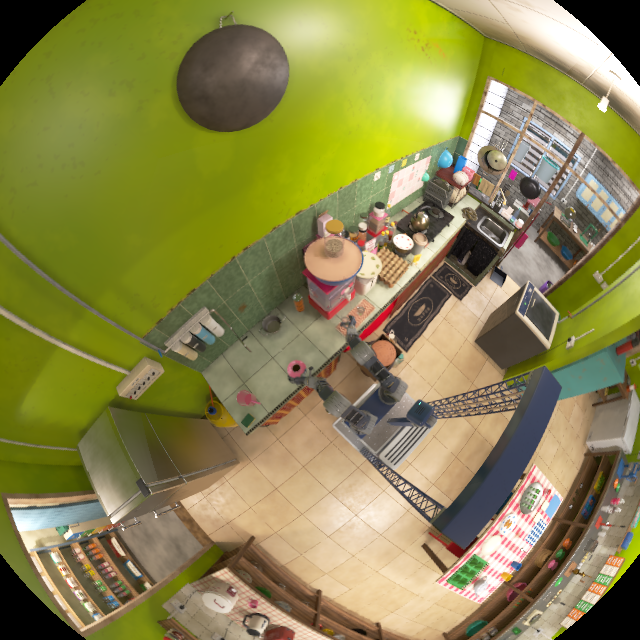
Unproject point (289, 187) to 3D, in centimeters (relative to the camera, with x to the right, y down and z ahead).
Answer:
(-16.4, -71.1, 113.9)

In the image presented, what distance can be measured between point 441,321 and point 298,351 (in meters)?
1.882

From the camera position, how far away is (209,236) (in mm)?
1004

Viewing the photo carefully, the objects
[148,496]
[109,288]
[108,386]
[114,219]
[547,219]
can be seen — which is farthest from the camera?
[547,219]

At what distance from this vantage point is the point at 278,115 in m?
0.754

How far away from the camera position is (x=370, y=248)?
2013 millimetres

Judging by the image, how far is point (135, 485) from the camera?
0.803m

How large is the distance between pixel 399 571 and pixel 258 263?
3.381 m

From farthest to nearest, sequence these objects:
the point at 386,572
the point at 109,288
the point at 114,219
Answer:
1. the point at 386,572
2. the point at 109,288
3. the point at 114,219

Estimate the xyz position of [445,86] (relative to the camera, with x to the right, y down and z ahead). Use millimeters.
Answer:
(1089, -2027, 1141)

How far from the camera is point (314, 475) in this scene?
2.054 metres

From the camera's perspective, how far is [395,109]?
1.119 m

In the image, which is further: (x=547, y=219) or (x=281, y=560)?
(x=547, y=219)

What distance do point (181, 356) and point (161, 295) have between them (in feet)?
1.877

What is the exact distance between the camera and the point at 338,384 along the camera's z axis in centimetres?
243.5

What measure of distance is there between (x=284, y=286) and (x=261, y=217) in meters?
0.707

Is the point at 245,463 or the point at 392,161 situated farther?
the point at 245,463

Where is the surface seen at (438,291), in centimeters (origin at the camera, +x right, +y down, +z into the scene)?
(153.7, -37.0, 282.2)

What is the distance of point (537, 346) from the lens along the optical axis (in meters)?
1.671

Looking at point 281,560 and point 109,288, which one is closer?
point 109,288

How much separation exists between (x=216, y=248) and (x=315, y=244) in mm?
626

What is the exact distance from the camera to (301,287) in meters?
1.999

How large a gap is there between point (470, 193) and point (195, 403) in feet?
13.421
